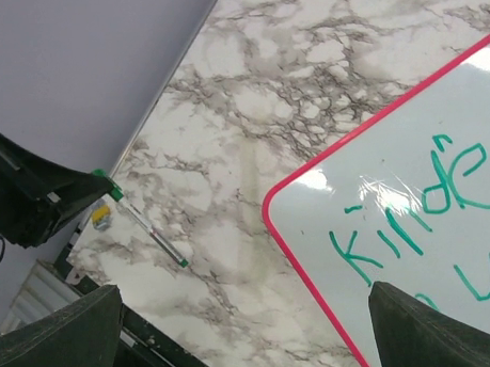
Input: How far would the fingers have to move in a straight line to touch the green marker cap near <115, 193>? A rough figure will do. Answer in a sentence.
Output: From the fingertips, the distance to the green marker cap near <115, 193> comes to 34 cm.
